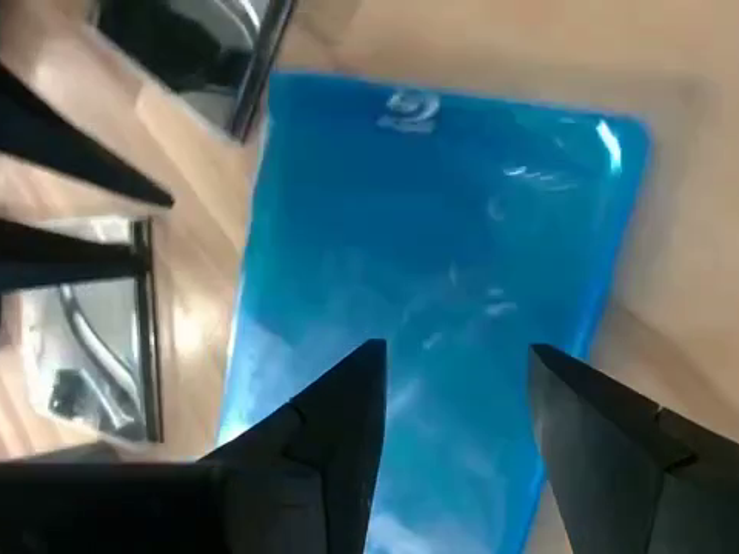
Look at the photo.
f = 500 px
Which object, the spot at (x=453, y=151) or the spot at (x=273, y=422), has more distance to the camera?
The spot at (x=453, y=151) is the farther one.

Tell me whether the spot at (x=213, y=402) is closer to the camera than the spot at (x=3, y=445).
yes

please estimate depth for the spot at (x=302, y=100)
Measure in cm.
Its depth is about 18.2 centimetres.

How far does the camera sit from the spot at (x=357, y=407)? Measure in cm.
7.8 centimetres, roughly.

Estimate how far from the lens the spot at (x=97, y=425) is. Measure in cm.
The camera is 31.2 centimetres from the spot at (x=97, y=425).

